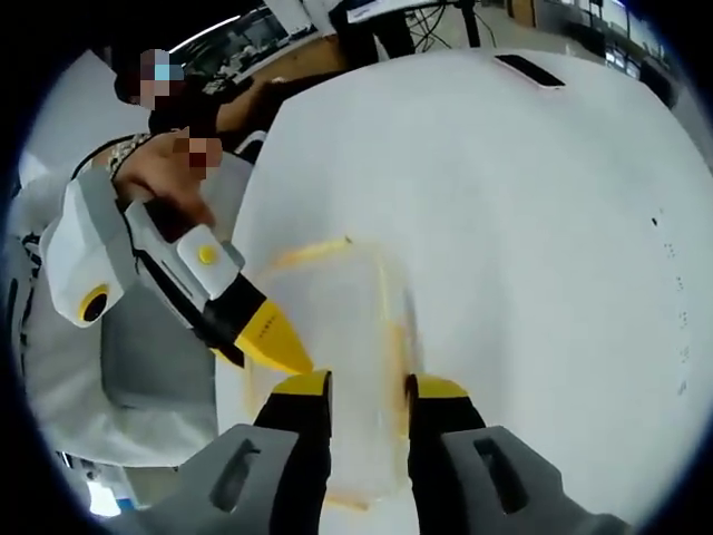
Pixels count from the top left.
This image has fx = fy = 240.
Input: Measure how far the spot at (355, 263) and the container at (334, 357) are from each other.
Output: Around 0.092 metres.
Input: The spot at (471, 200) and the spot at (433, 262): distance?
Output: Around 0.076 metres.
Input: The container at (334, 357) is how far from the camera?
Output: About 0.206 metres.
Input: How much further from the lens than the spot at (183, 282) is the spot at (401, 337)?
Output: About 0.105 metres further away.
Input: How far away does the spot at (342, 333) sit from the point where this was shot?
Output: It's roughly 0.211 metres from the lens.
